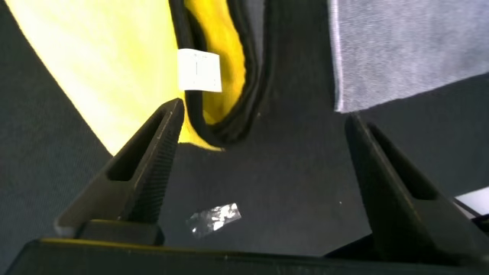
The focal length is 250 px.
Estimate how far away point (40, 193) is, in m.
0.230
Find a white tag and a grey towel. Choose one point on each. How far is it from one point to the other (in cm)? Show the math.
White tag: at (199, 69), depth: about 14.3 cm
Grey towel: at (409, 43), depth: about 22.8 cm
Offset in the image plane: about 18.8 cm
Depth offset = 22.8 - 14.3 = 8.5 cm
Total distance = sqrt(offset in the image plane^2 + depth offset^2) = sqrt(18.8^2 + 8.5^2) = 20.6 cm
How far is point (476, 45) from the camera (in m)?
0.245
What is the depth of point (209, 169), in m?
0.254
